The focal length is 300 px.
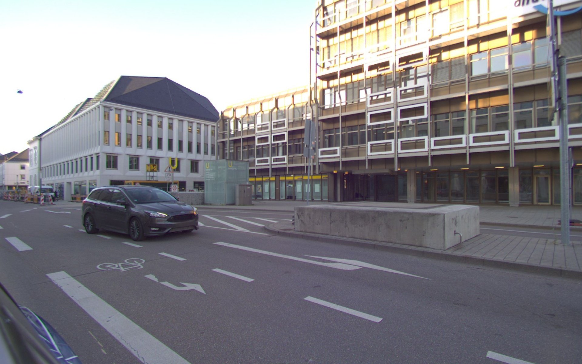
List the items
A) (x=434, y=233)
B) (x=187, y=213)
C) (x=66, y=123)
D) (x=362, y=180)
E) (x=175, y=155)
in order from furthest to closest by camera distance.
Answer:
(x=66, y=123) > (x=175, y=155) > (x=362, y=180) > (x=187, y=213) > (x=434, y=233)

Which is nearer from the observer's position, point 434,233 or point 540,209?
point 434,233

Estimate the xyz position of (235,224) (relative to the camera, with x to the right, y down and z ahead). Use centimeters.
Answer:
(-194, 161, 1136)

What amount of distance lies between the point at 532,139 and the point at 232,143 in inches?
1381

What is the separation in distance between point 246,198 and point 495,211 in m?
19.1

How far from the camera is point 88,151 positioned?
144ft

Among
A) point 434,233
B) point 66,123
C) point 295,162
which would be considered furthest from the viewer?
point 66,123

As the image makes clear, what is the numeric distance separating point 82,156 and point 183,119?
1582cm

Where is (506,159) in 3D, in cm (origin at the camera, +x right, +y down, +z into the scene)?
(1512, -146, 2078)

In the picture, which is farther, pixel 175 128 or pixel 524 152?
pixel 175 128

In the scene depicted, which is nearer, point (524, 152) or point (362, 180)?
point (524, 152)

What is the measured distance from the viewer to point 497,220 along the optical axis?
13987mm

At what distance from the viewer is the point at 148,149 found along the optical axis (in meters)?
45.4

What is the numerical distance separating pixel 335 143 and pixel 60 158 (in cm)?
5274

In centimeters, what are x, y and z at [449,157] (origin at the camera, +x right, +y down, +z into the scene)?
(1236, -170, 2294)

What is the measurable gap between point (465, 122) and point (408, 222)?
24.9 m

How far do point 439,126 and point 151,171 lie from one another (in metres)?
34.3

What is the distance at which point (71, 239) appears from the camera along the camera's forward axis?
8627 mm

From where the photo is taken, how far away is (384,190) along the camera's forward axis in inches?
1436

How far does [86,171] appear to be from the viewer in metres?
45.3

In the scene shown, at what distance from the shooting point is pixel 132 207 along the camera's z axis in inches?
326

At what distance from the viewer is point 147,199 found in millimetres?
10072

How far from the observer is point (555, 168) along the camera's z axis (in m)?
24.4
